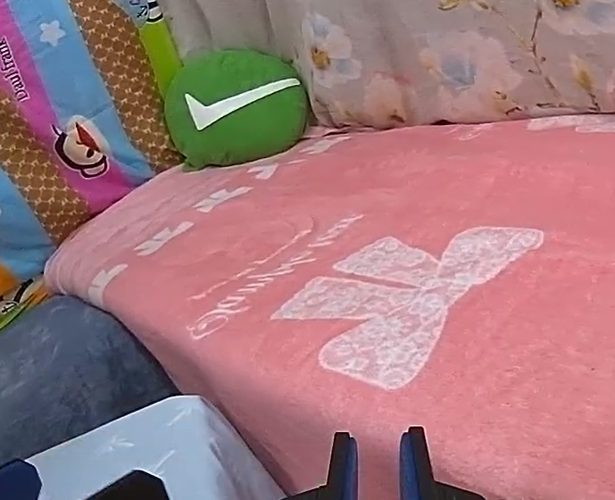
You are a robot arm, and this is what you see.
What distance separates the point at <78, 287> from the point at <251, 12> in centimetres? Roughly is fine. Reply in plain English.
That's roughly 75 centimetres.
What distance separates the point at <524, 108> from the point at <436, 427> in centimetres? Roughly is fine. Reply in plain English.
That's roughly 73 centimetres.
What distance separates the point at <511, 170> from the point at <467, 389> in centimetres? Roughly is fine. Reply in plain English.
That's roughly 44 centimetres.
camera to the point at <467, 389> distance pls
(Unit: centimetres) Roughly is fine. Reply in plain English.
Depth: 41 centimetres.
